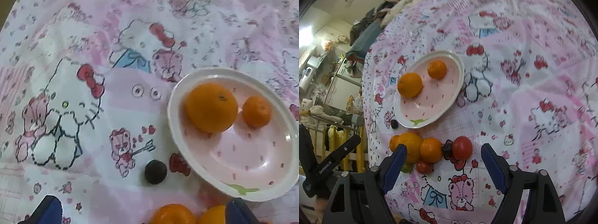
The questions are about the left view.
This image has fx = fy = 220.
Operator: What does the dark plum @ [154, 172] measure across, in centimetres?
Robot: Roughly 2.3 cm.
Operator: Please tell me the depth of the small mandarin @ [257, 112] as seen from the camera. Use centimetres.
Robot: Roughly 26.6 cm.
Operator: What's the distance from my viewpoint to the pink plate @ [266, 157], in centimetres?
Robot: Roughly 26.4 cm.
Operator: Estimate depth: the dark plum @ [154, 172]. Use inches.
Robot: Roughly 8.7 in.
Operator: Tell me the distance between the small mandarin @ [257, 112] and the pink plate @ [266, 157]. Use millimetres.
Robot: Roughly 62 mm.
